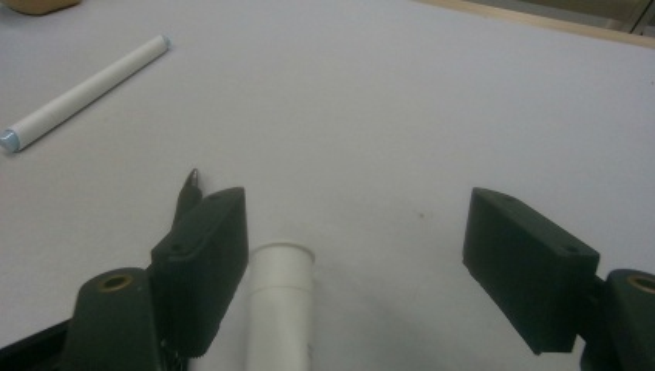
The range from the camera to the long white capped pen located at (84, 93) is 0.226 m.
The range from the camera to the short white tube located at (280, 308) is 0.110 m.
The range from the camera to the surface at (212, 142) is 0.202 m.
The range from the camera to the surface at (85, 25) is 0.315 m.
